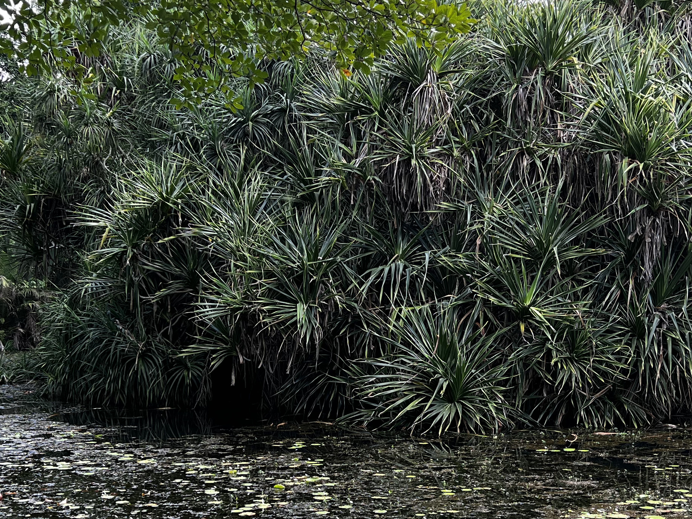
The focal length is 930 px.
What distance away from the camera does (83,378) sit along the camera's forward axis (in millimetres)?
11570

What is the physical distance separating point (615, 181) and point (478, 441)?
302 centimetres

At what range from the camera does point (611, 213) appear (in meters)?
9.77

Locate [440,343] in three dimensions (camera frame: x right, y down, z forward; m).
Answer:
(0.92, 0.84, 9.10)

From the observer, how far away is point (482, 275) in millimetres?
9506

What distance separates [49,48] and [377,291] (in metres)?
6.41

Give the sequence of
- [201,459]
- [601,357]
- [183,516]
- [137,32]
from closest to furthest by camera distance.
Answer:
[183,516], [201,459], [601,357], [137,32]

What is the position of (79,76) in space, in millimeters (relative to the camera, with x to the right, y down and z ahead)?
(-1087, -736, 3903)

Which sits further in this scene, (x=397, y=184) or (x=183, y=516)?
(x=397, y=184)

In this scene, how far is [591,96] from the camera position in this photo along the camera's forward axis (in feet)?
32.6

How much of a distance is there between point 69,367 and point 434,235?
17.0ft

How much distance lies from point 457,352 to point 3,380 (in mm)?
8367

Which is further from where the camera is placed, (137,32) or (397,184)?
(137,32)

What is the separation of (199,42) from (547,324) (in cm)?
597

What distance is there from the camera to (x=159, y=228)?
35.3 feet

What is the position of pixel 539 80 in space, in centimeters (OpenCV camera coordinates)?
(203, -185, 1001)

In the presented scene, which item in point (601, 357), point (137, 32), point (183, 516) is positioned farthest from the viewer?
point (137, 32)

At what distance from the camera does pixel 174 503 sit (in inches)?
243

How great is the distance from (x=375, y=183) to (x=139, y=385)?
150 inches

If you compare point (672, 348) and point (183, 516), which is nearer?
point (183, 516)

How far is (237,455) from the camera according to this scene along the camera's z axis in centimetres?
796

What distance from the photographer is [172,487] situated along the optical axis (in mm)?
6656

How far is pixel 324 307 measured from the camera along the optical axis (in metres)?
9.63
